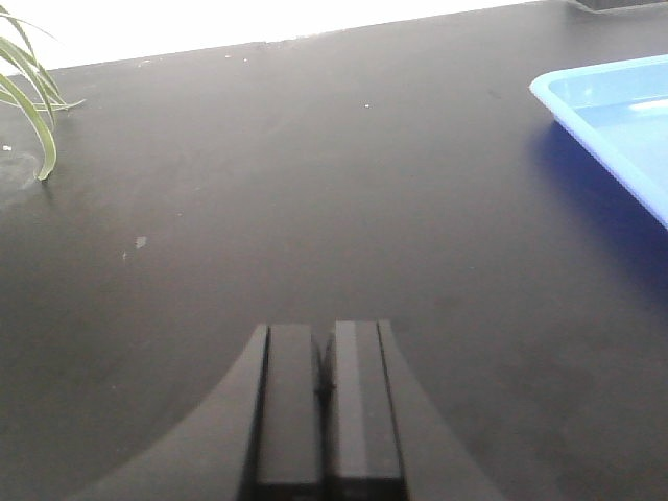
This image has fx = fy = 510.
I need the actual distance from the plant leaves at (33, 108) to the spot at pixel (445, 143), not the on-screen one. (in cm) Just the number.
40.9

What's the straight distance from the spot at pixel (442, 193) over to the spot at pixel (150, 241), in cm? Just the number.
22.0

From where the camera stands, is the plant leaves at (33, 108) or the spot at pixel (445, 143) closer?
spot at pixel (445, 143)

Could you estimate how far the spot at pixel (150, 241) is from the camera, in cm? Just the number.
38.3

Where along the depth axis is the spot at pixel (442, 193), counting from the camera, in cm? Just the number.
38.3

